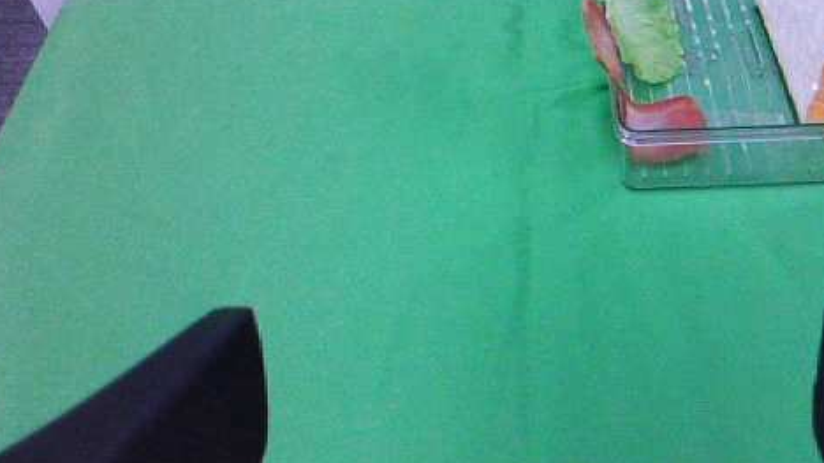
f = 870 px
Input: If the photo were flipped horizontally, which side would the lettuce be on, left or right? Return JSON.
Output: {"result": "left"}
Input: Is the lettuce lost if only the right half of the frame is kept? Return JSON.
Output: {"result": "no"}
